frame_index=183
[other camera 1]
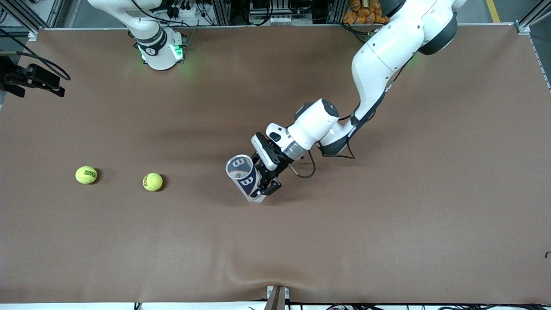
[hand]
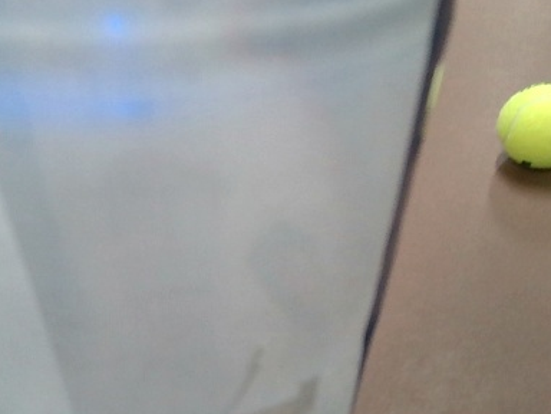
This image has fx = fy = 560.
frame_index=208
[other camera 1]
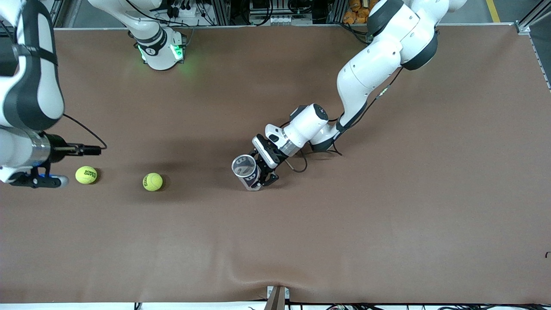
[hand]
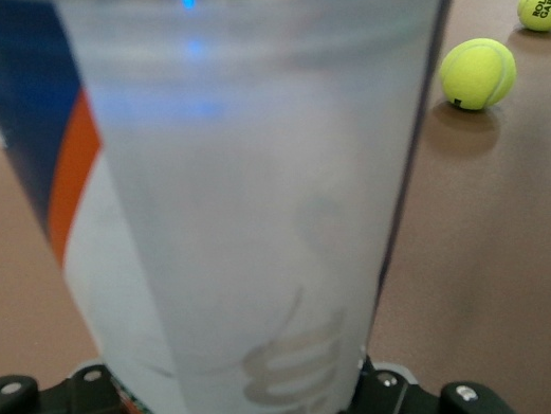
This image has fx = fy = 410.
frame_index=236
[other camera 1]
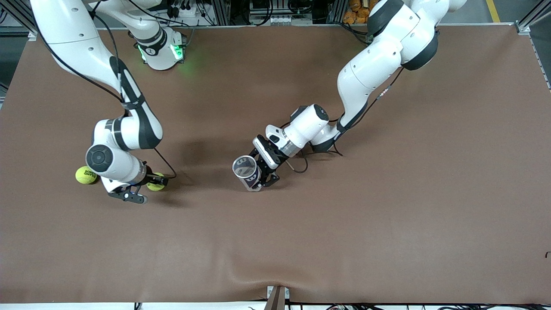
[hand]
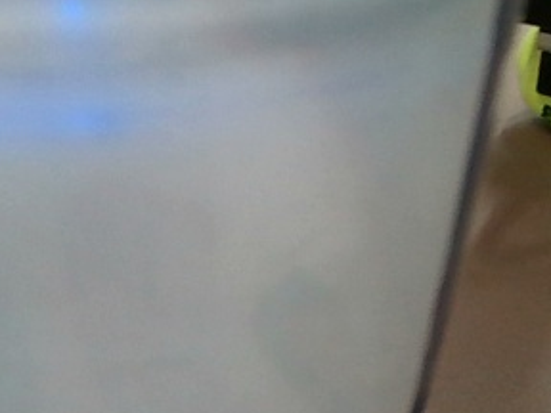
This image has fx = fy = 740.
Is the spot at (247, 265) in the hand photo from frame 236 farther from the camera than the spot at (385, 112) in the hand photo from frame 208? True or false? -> False.
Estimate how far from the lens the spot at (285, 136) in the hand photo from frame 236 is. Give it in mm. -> 81
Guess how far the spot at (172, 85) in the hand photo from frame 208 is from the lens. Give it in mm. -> 70
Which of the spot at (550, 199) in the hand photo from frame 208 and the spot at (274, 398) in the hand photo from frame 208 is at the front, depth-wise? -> spot at (274, 398) in the hand photo from frame 208
